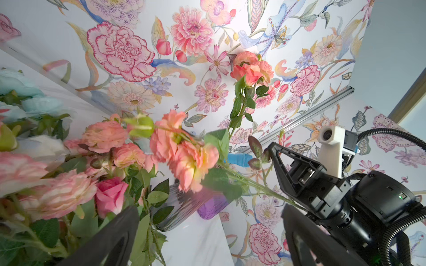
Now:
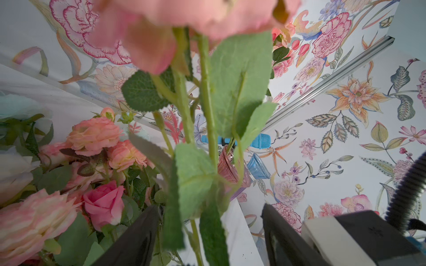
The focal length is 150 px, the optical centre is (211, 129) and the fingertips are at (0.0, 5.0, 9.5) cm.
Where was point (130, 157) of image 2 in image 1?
[131, 157]
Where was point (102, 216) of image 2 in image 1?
[108, 204]
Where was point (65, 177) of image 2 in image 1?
[81, 166]
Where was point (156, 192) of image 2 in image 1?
[149, 194]
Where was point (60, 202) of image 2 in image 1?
[87, 180]
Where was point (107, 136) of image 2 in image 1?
[117, 138]
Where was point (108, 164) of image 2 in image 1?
[112, 162]
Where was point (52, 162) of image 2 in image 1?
[71, 153]
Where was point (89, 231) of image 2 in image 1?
[94, 213]
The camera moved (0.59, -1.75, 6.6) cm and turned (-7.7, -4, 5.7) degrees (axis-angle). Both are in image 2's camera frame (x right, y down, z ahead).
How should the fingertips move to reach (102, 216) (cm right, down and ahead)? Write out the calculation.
Match in image 1: (108, 204)
Lens distortion: small
Without the rotation = (108, 204) rotated by (7.7, 4, -5.7) degrees = (134, 186)
Parallax in x = 134 - 102 = 32 px
Pixels from centre = 134 - 211 = -77 px
Depth = (focal length * move right - pixels from centre * move ahead) / parallax = (150 * 0.59 - (-77) * 6.6) / 32 = (88.5 - (-508.2)) / 32 = 596.7 / 32 = 18.6 cm
Right of the camera ~ -13.5 cm
Down from the camera ~ 10.2 cm
From the fingertips = (right, down, depth) - fingertips = (-13.5, 10.2, 18.6) - (0.0, 5.0, 9.5) = (-13.5, 5.2, 9.1) cm
Between the fingers? no
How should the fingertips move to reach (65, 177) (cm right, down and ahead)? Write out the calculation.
Match in image 1: (81, 166)
Lens distortion: small
Without the rotation = (81, 166) rotated by (7.7, 4, -5.7) degrees = (104, 155)
Parallax in x = 104 - 65 = 39 px
Pixels from centre = 104 - 211 = -107 px
Depth = (focal length * move right - pixels from centre * move ahead) / parallax = (150 * 0.59 - (-107) * 6.6) / 39 = (88.5 - (-706.2)) / 39 = 794.7 / 39 = 20.4 cm
Right of the camera ~ -19.9 cm
Down from the camera ~ 6.1 cm
From the fingertips = (right, down, depth) - fingertips = (-19.9, 6.1, 20.4) - (0.0, 5.0, 9.5) = (-19.9, 1.1, 10.9) cm
Between the fingers? no
